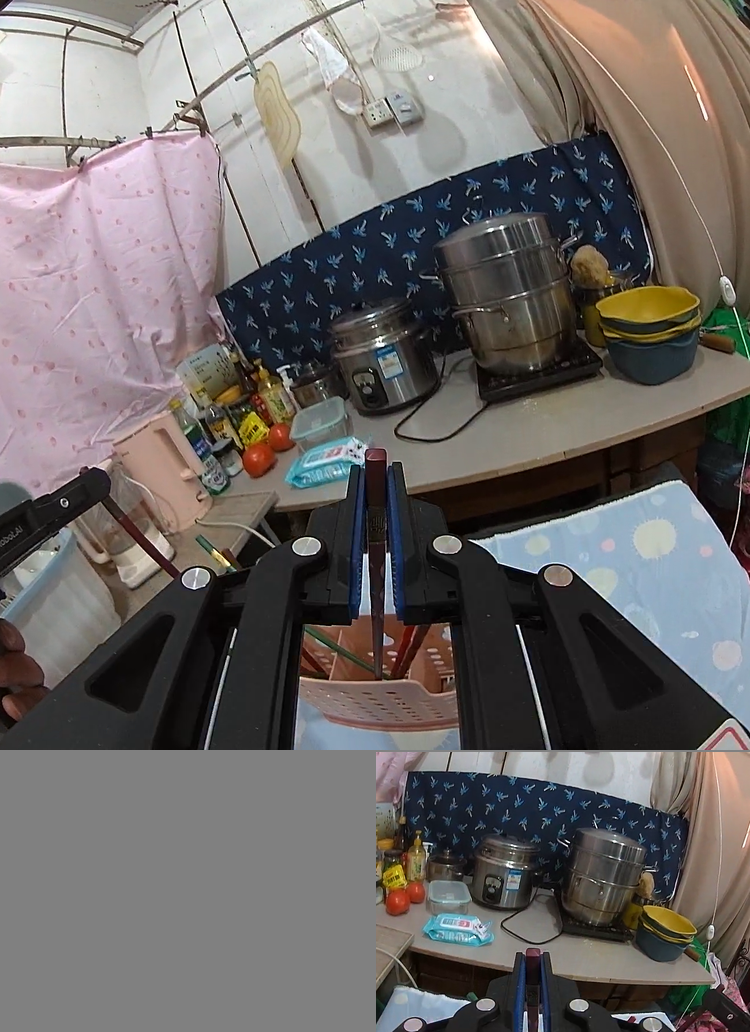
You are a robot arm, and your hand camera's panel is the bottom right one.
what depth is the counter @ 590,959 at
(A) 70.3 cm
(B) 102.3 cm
A
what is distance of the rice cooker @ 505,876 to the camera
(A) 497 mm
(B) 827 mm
B
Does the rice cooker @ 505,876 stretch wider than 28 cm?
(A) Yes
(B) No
B
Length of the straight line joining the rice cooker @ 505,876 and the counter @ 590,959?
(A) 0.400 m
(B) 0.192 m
A
